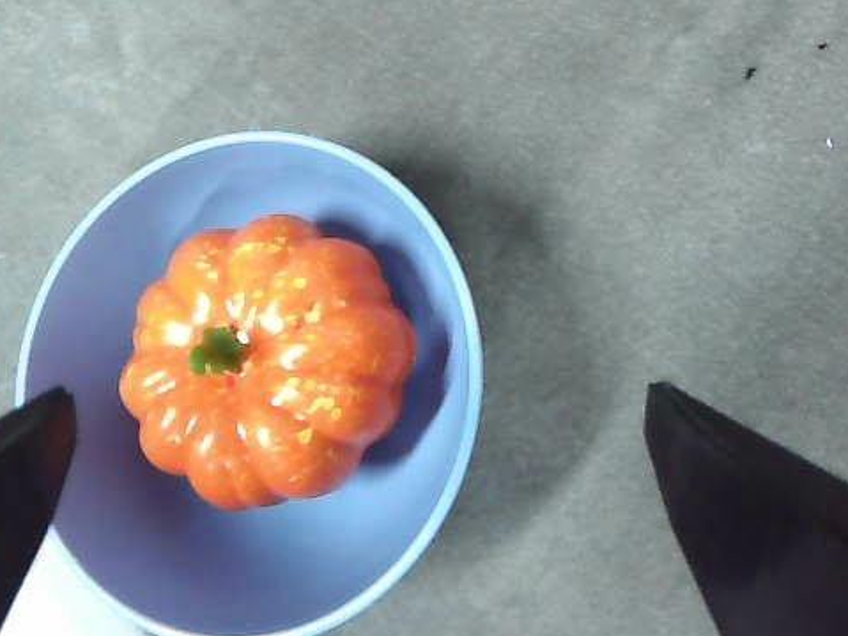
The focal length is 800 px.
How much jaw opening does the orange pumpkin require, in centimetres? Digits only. 7.7
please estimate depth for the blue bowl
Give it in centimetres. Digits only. 22.5
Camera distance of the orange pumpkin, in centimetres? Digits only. 20.8
